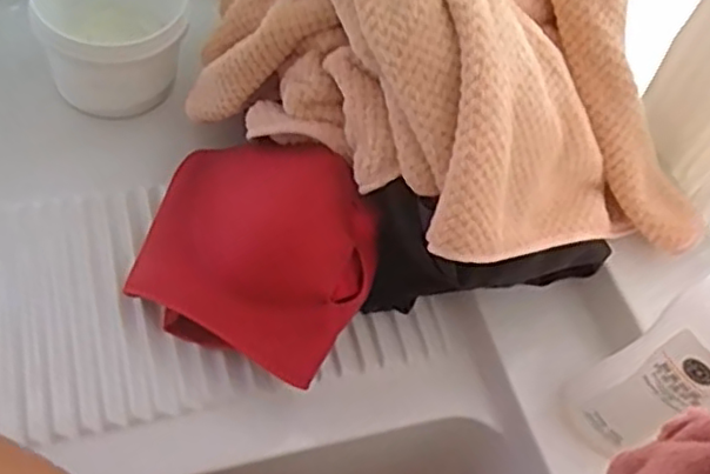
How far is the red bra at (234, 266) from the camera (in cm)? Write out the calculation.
Edge pixels: (310, 145), (220, 347)
Physical size ≈ 15.5 cm
Size in pixels = √((310 − 220)² + (347 − 145)²) = 221 px
Focal length ≈ 730 px
Depth = focal length × physical size ÷ size in pixels = 730 × 15.5 ÷ 221 = 51.2 cm
